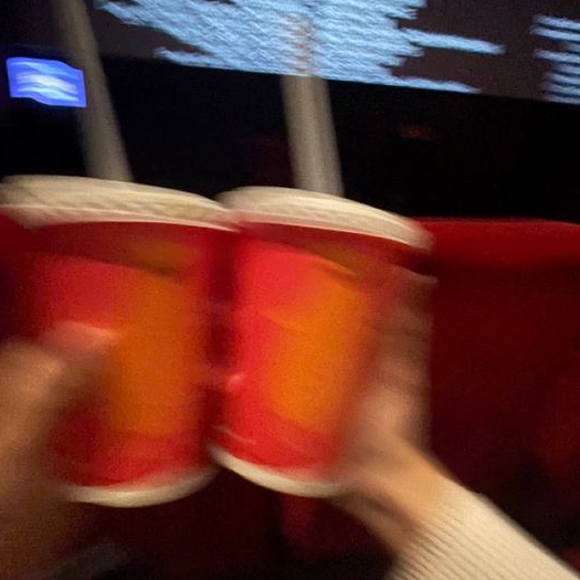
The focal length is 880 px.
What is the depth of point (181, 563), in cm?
55.6
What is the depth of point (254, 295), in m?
0.34
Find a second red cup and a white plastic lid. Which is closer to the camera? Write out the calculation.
Second red cup: pixel (305, 329), depth ≈ 32.8 cm
White plastic lid: pixel (101, 202), depth ≈ 29.3 cm
Compare the depths: 29.3 < 32.8
Closer to the camera: white plastic lid
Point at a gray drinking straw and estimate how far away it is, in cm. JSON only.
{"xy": [96, 83], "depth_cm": 38.5}
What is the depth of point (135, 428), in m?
0.33
